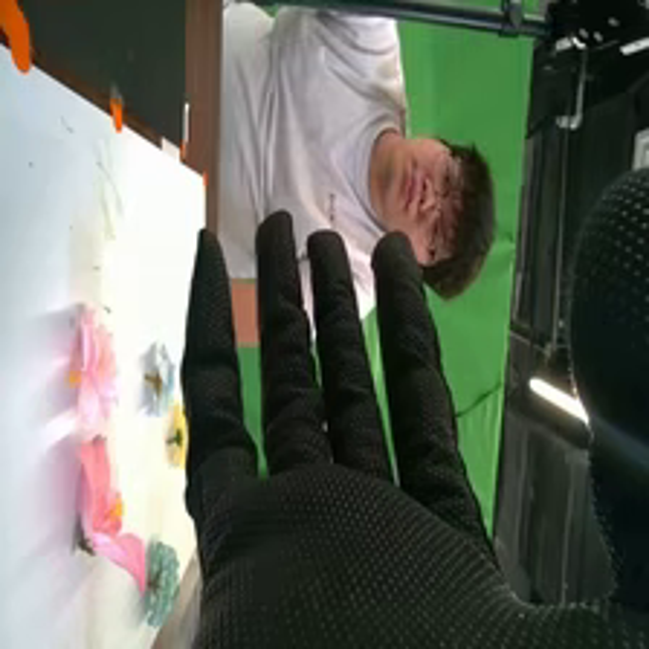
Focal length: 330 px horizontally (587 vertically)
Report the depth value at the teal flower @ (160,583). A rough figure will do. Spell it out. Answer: Three hundred thirteen millimetres.
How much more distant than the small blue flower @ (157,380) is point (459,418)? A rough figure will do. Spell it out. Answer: One thousand two hundred twenty-five millimetres.
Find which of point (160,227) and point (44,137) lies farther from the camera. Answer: Point (160,227).
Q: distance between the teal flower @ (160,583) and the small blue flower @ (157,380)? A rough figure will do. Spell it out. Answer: One hundred ten millimetres.
